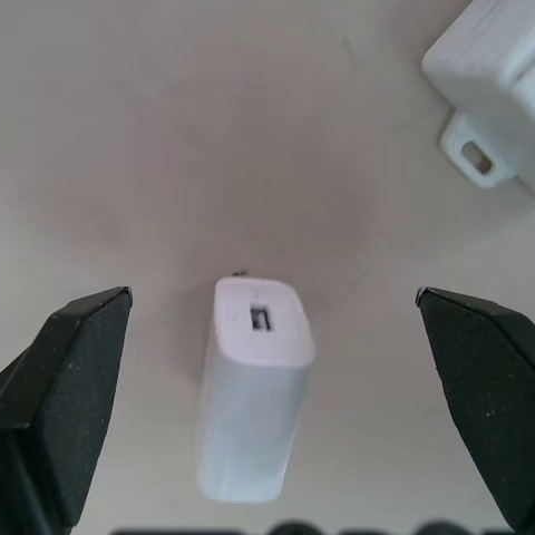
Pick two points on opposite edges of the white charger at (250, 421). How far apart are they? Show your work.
Actual span ≈ 6.0 cm
Edge pixels: (240, 502), (270, 280)
Span in the image = √((270 − 240)² + (502 − 280)²) = 224 px
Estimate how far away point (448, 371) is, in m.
0.090
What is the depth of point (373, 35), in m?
0.095
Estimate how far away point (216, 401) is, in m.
0.105
